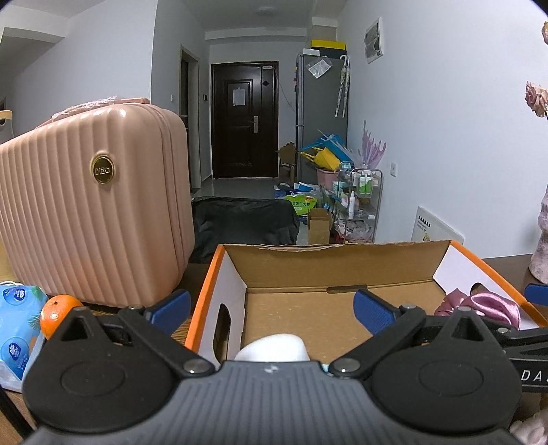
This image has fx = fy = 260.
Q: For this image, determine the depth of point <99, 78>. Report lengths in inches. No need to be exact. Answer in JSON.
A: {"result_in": 74}
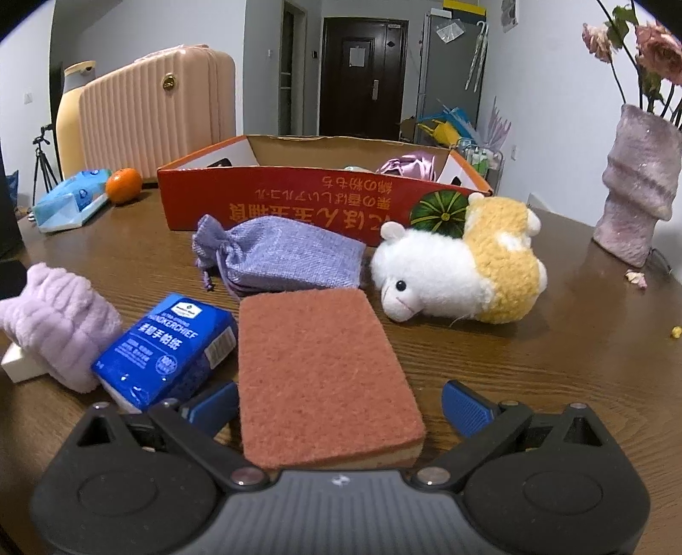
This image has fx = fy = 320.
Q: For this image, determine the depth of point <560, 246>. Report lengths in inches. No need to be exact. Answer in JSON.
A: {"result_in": 14}
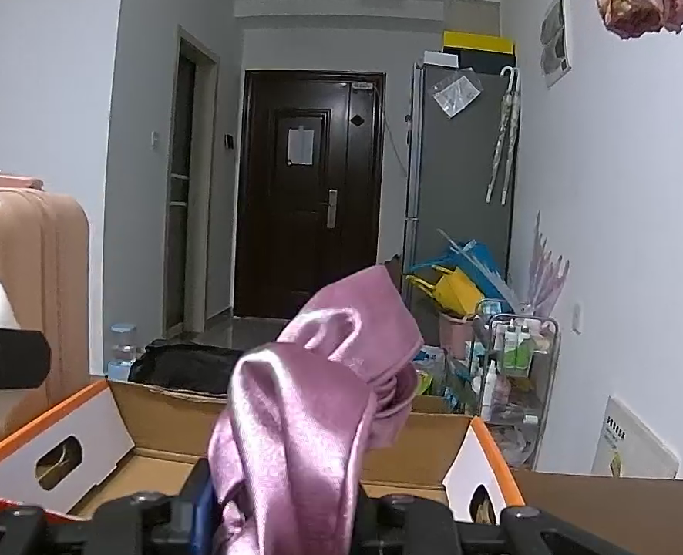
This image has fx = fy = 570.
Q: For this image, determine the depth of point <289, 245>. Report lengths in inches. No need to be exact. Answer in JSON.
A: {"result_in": 191}
